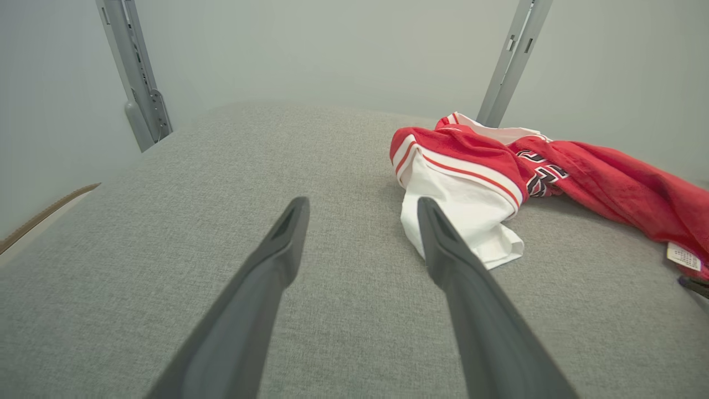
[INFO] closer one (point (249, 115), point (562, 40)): point (249, 115)
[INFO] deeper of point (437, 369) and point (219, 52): point (219, 52)
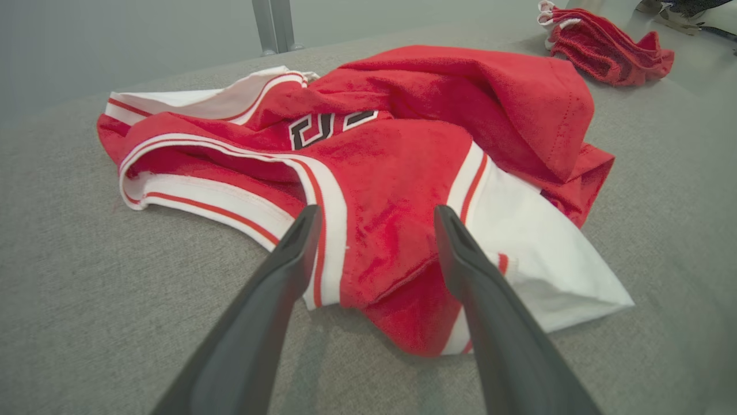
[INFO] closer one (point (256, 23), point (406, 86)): point (406, 86)
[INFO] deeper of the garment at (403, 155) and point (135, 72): point (135, 72)
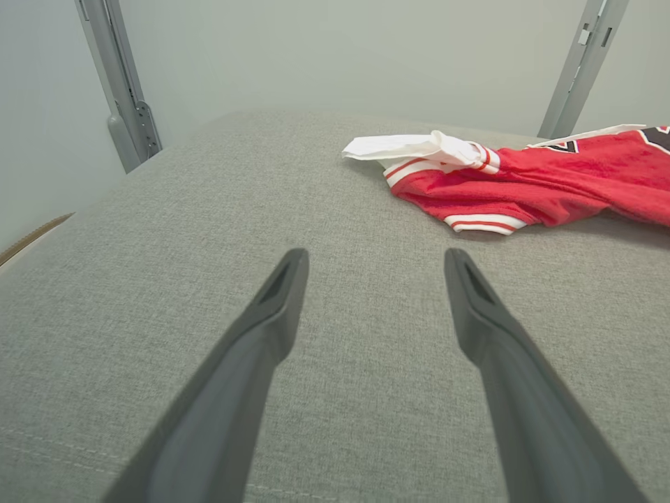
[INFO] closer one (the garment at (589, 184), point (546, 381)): point (546, 381)
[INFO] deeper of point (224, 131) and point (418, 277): point (224, 131)
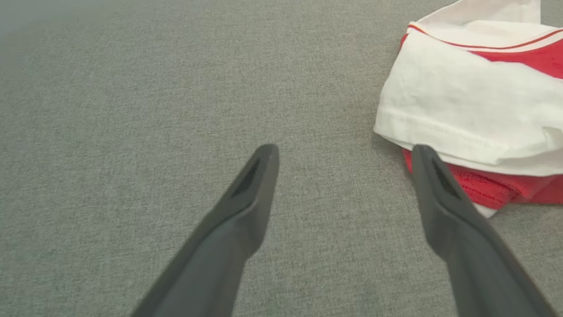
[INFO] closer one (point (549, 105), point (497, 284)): point (497, 284)
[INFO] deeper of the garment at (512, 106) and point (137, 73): point (137, 73)
